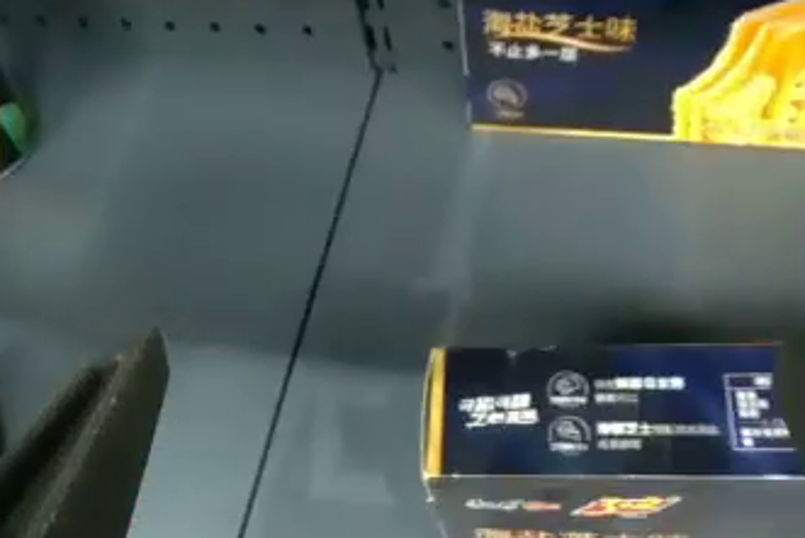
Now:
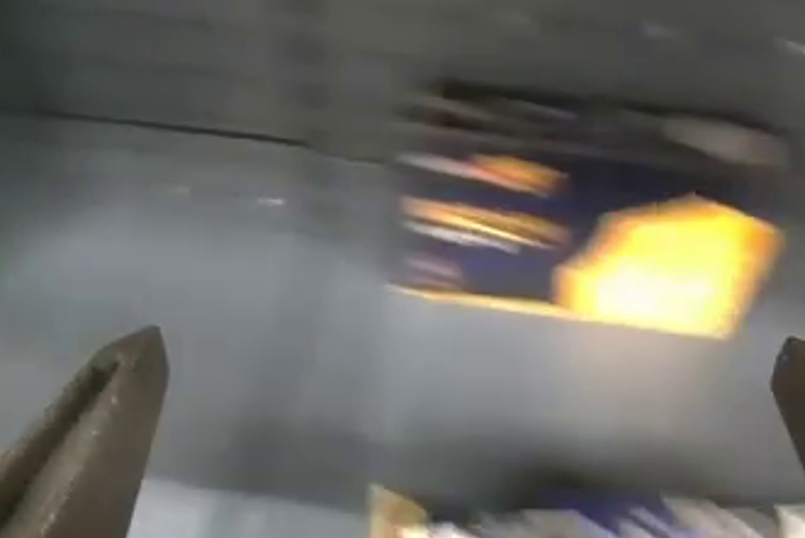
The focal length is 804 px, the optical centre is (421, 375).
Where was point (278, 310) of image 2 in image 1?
[335, 156]
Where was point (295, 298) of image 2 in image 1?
[353, 142]
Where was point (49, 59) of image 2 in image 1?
out of view
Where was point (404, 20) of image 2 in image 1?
out of view
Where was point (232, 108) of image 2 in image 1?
out of view
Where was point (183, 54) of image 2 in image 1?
out of view
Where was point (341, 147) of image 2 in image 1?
out of view
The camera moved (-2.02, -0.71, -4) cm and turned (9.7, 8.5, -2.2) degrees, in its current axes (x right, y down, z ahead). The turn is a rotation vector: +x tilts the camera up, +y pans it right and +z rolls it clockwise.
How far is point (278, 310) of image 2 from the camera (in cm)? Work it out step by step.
Match in image 1: (335, 156)
Lens distortion: small
Without the rotation = (335, 156) rotated by (-9.7, -8.5, 2.2) degrees = (222, 288)
Disparity in x = 222 - 278 = -56 px
Pixels from centre = 222 - 421 = -199 px
Depth = (focal length * move right - pixels from centre * move ahead) / disparity = (804 * (-2.02) - (-199) * (-4)) / (-56) = (-1624.08 - 796) / (-56) = -2420.08 / (-56) = 43.2 cm
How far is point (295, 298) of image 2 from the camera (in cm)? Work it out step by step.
Match in image 1: (353, 142)
Lens distortion: small
Without the rotation = (353, 142) rotated by (-9.7, -8.5, 2.2) degrees = (241, 276)
Disparity in x = 241 - 295 = -54 px
Pixels from centre = 241 - 421 = -180 px
Depth = (focal length * move right - pixels from centre * move ahead) / disparity = (804 * (-2.02) - (-180) * (-4)) / (-54) = (-1624.08 - 720) / (-54) = -2344.08 / (-54) = 43.4 cm
